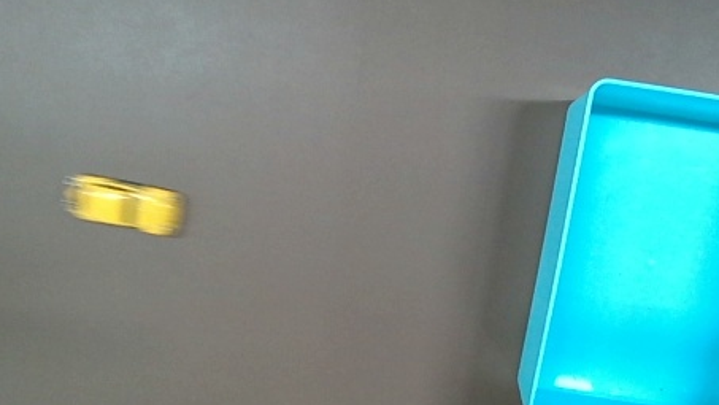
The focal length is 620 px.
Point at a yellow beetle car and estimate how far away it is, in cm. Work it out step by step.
Pixel: (149, 210)
Edges: (63, 192), (183, 216)
Apparent span = √((183 - 63)² + (216 - 192)²) = 122 px
Actual span ≈ 12.9 cm
Distance from the camera = focal length · actual span / apparent span = 620 · 12.9 / 122 = 65.6 cm
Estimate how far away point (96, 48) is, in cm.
61.4
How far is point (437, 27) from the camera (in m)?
0.601
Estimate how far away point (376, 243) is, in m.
0.635
